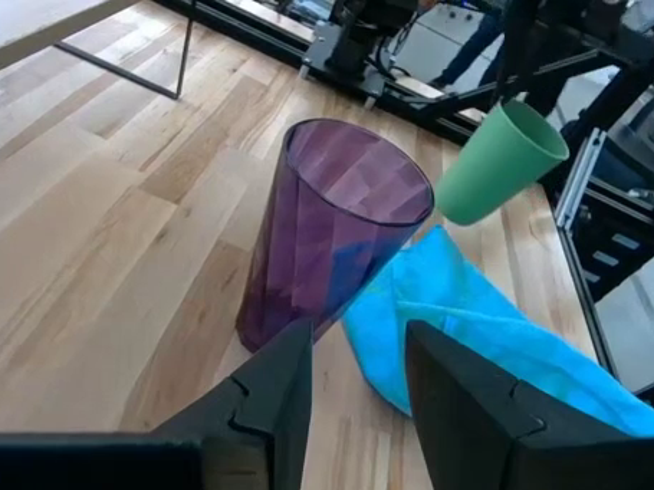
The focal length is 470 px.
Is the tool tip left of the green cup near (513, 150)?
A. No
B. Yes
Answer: B
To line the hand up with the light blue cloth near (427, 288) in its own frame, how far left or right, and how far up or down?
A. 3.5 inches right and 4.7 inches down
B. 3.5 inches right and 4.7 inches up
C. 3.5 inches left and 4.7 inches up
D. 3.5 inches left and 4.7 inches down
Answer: A
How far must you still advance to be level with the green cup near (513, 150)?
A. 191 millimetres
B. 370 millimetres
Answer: B
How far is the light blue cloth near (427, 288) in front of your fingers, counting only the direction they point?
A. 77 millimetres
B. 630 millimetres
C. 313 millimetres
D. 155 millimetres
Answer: C
